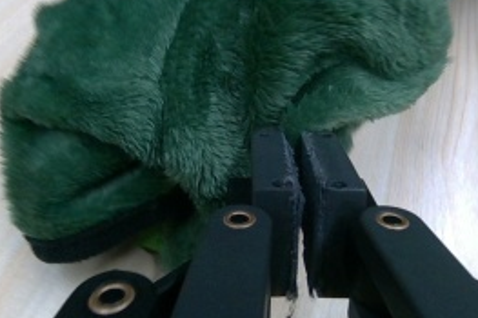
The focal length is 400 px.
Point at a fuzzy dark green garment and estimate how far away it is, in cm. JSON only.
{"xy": [235, 22], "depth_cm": 11.5}
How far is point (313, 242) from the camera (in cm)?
7.9
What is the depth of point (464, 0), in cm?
23.2
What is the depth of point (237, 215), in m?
0.073
